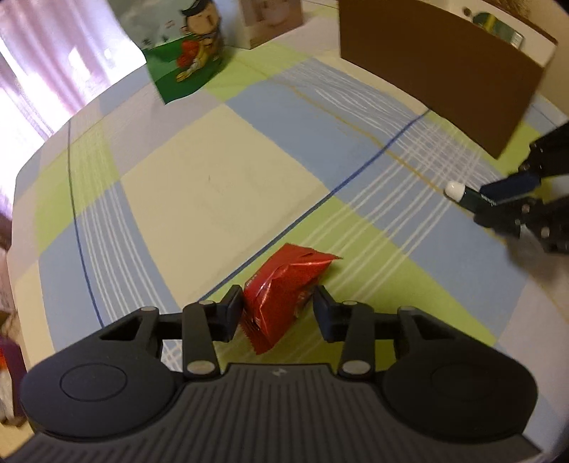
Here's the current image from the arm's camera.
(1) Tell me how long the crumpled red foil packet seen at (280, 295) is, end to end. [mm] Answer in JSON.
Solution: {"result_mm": 60}
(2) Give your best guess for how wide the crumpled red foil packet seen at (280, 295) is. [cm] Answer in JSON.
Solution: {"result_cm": 3.2}
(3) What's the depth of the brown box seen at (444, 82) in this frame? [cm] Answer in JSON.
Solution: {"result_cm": 19.9}
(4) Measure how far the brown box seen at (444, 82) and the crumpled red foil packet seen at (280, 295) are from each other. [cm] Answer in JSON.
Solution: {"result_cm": 25.3}
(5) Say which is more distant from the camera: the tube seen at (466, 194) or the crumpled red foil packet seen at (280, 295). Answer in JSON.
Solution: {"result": "tube"}
